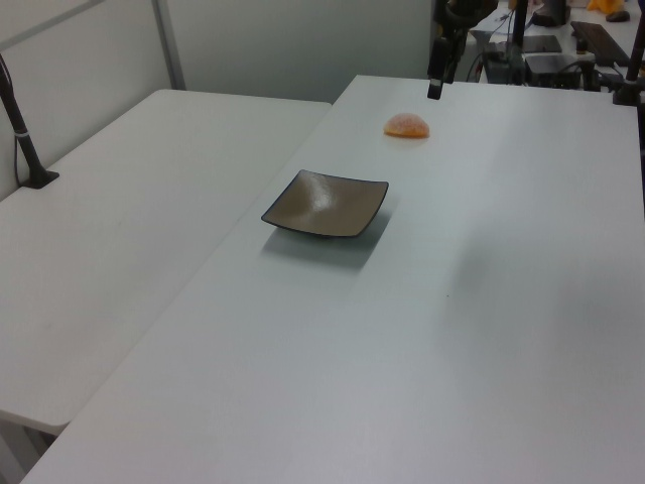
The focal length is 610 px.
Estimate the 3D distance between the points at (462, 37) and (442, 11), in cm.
7.0
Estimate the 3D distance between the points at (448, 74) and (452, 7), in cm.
15.3
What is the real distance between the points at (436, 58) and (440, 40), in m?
0.028
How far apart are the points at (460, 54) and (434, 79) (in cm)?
9.2
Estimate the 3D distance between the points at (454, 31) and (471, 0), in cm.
5.2
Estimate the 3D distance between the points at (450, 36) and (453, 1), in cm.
5.3
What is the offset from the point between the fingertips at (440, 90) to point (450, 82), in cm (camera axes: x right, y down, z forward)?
2.4, -2.2, 3.0
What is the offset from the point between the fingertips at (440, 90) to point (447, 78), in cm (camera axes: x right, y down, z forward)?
1.8, -2.9, 2.9
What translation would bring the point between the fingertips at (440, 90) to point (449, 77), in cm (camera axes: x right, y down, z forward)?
2.1, -3.0, 2.7
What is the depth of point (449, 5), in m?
0.967
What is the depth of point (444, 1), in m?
0.970
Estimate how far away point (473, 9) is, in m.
0.970
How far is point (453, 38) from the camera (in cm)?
99.0
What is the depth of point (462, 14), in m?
0.969
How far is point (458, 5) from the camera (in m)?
0.962
